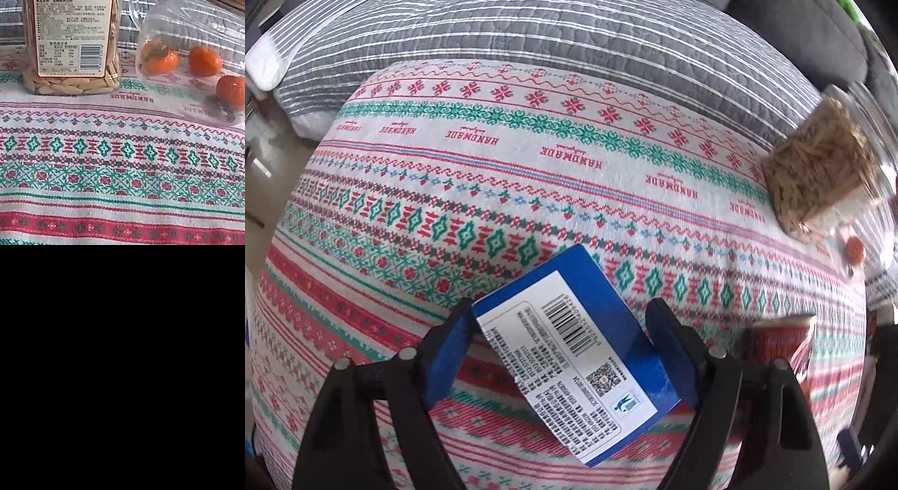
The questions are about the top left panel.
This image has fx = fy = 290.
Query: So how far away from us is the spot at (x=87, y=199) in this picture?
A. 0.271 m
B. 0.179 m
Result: B
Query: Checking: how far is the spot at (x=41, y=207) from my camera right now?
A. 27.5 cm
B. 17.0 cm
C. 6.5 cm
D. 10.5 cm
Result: B
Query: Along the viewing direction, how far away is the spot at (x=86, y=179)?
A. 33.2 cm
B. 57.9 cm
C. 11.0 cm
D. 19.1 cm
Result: D
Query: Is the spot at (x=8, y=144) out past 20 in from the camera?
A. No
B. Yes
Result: A
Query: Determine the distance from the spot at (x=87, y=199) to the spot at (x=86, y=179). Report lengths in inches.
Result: 0.7 in
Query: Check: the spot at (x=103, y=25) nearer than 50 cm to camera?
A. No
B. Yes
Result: B
